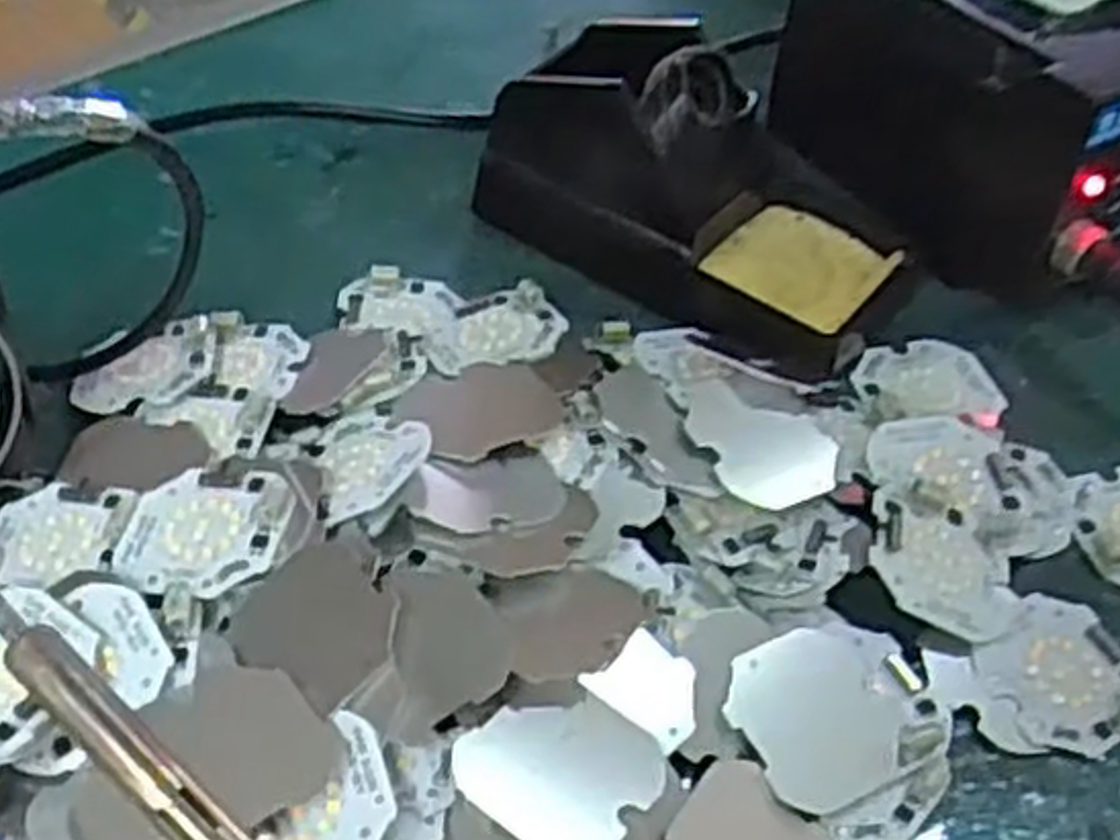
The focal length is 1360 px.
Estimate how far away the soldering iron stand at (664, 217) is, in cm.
48.3
